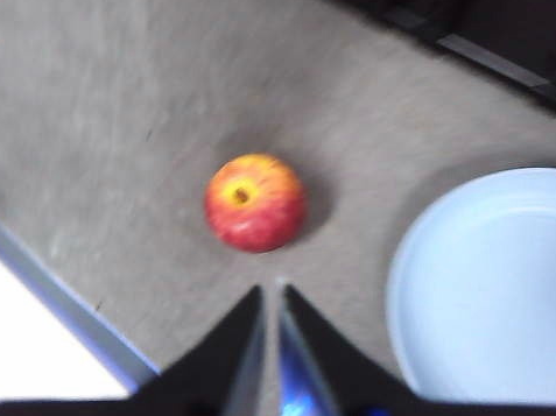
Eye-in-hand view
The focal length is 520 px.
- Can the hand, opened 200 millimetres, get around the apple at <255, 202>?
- Yes
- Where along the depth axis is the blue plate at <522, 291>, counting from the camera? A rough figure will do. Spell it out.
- Three hundred sixty-four millimetres
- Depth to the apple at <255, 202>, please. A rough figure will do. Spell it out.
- Three hundred sixty-eight millimetres
